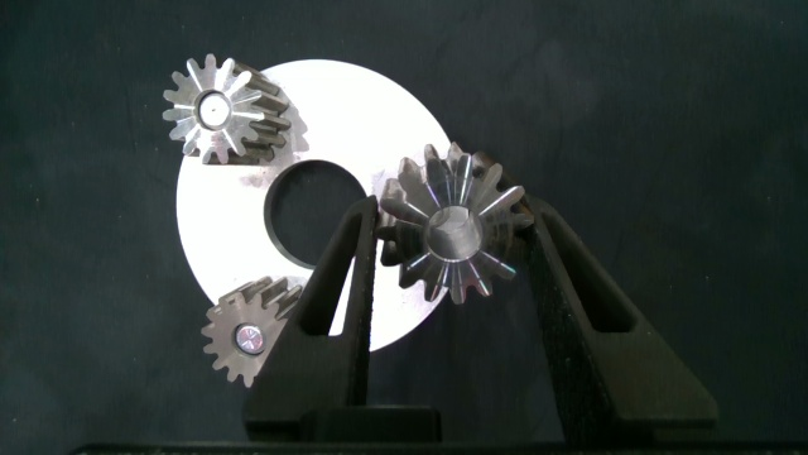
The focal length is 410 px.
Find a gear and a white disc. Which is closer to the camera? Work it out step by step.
Gear: pixel (229, 105), depth ~ 15.5 cm
White disc: pixel (362, 125), depth ~ 18.2 cm
Comparison: 15.5 < 18.2
Closer: gear
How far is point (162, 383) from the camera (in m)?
0.214
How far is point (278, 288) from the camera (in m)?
0.185
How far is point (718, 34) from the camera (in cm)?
16.6
